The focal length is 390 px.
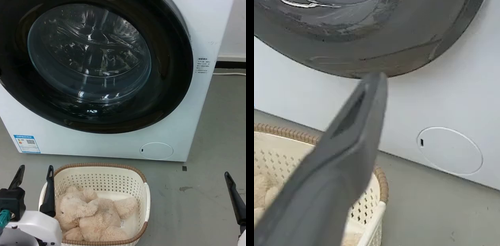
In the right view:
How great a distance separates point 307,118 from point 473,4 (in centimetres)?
46.8

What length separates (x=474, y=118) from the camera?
1.841 ft

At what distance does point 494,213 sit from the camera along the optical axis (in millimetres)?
663

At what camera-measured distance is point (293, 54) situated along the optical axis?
1.940ft

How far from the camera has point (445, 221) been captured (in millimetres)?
667

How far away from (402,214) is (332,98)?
8.95 inches

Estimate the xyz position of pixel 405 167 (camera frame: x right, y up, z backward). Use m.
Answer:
(0.054, -0.080, -0.752)

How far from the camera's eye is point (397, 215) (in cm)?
68.6

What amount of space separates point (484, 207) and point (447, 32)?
370 millimetres

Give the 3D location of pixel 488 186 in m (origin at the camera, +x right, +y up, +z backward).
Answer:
(0.198, -0.114, -0.697)

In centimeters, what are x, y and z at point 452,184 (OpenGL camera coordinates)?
(13.5, -11.0, -71.3)

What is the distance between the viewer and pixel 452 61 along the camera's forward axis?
50.7cm

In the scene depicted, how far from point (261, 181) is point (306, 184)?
0.612 meters

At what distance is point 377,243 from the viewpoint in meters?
0.578

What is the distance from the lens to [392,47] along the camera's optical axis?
1.578 ft

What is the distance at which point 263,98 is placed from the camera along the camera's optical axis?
2.625 feet

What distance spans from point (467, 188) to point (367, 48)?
0.337m
